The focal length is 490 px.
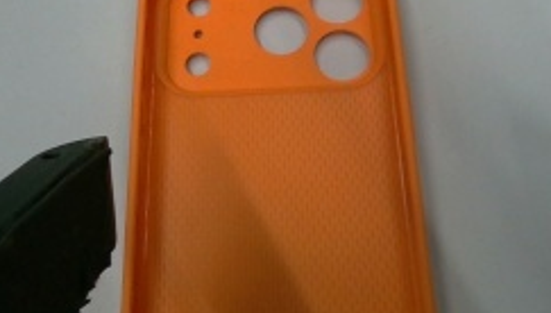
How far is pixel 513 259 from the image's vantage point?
0.13 metres

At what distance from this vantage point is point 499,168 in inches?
5.38

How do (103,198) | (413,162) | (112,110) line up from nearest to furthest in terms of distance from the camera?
(103,198), (413,162), (112,110)

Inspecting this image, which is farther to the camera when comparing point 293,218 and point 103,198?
point 293,218

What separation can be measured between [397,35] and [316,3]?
0.103 ft

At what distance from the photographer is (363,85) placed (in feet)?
0.47

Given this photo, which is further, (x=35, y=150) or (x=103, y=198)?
(x=35, y=150)

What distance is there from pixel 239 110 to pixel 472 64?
0.236ft

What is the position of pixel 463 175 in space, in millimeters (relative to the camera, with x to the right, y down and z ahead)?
(53, 5, 137)

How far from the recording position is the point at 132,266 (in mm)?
130

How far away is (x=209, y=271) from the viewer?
133 mm

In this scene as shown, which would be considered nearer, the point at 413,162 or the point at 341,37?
the point at 413,162

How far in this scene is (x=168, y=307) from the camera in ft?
0.43

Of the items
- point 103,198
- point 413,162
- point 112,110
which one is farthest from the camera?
point 112,110

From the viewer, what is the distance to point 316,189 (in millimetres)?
136

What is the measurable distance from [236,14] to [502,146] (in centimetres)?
8.9

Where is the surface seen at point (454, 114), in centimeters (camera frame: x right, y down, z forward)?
(5.2, -1.2, 14.2)

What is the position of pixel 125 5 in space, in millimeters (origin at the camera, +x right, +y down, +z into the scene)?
(-49, -50, 161)

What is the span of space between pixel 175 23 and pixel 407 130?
3.08 inches

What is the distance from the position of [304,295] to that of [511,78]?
88mm

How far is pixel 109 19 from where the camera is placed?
160 mm

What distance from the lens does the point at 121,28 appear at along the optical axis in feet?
0.52
